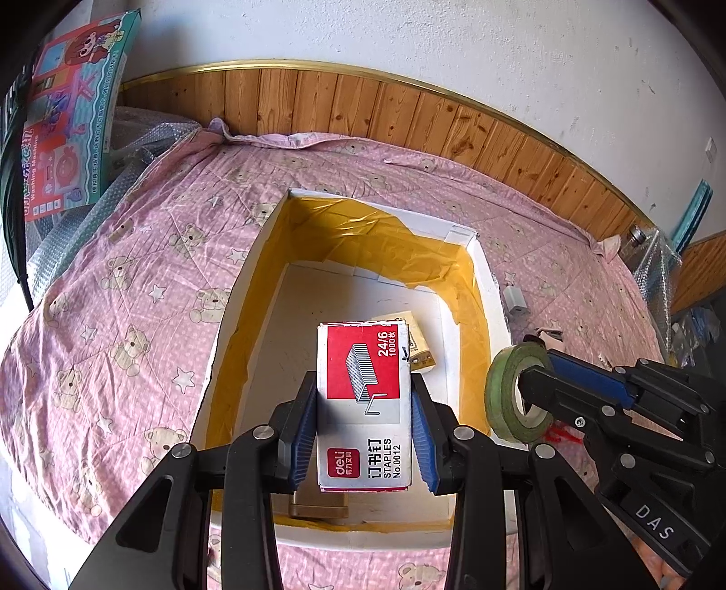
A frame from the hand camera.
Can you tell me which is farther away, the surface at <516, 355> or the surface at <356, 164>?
surface at <356, 164>
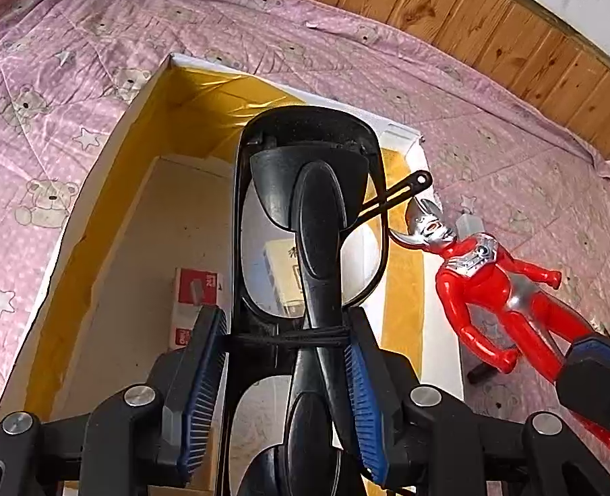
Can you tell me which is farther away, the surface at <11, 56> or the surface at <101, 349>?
surface at <11, 56>
